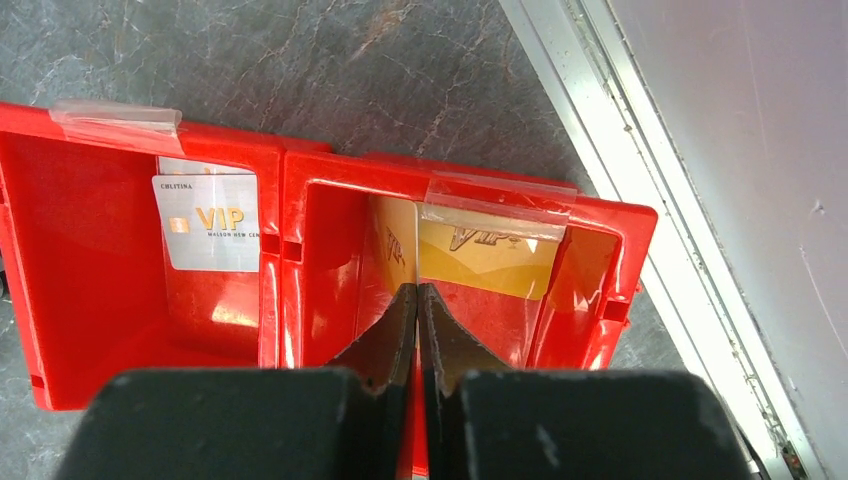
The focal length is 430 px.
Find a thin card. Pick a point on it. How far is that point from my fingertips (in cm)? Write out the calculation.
Where the fingertips would meet: pixel (418, 291), depth ≈ 14.9 cm
Thin card: pixel (207, 202), depth ≈ 22.8 cm
Ahead = object depth - fingertip depth = 22.8 - 14.9 = 7.9 cm
Right of the fingertips ≈ -11.2 cm
Down from the fingertips ≈ -3.8 cm
Distance = √(ahead² + right² + down²) = √(7.9² + (-11.2)² + (-3.8)²) = 14.2 cm
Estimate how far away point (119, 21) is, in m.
0.217
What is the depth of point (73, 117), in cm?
14.7
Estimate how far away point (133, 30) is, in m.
0.217
